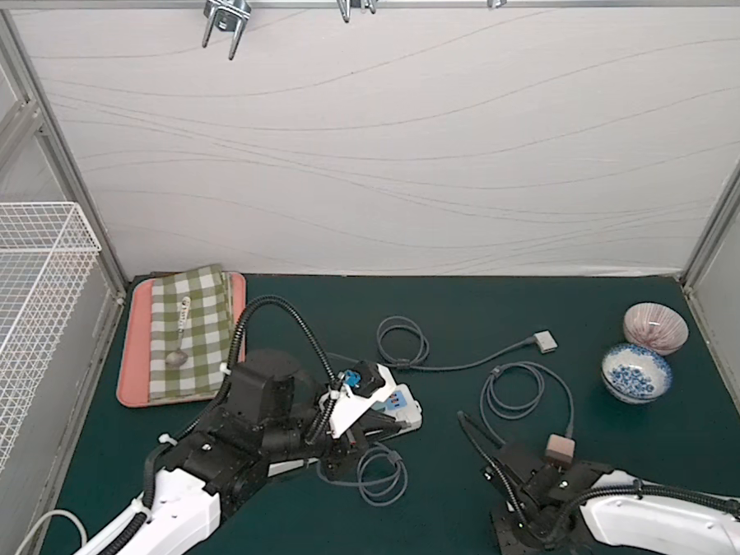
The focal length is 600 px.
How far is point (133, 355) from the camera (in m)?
1.099
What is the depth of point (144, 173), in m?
1.071
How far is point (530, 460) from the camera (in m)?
0.723
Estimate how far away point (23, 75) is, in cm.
90.6
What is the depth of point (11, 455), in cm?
62.8
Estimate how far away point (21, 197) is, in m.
0.942
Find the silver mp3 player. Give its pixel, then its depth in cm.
(546, 342), 111.8 cm
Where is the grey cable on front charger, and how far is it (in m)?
(382, 471), 0.956 m
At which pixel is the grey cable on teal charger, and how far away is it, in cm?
(402, 342), 111.7 cm
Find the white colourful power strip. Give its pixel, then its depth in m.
(402, 405), 1.015 m
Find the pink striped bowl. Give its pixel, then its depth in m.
(661, 328), 1.119 m
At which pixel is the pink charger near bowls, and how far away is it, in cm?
(561, 450), 97.8 cm
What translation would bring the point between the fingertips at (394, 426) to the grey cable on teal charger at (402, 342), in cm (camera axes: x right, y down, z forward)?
2.2, -10.1, 36.1
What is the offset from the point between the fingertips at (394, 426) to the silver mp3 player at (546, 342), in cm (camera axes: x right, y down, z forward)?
28.9, -9.9, 36.2
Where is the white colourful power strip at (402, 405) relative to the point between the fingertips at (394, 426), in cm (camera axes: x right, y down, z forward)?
1.7, 0.5, 25.9
